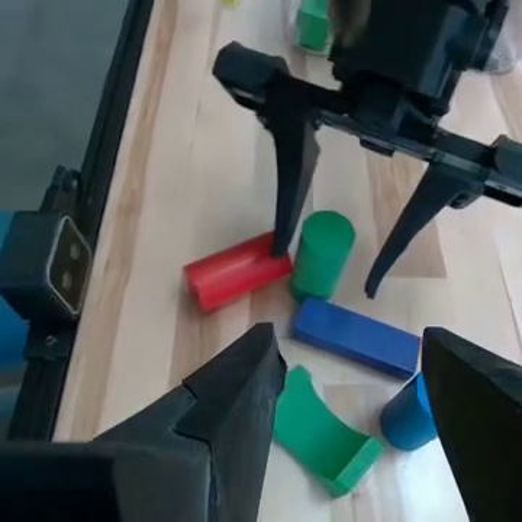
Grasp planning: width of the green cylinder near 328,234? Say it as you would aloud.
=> Three centimetres.
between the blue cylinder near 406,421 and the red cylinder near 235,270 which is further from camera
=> The red cylinder.
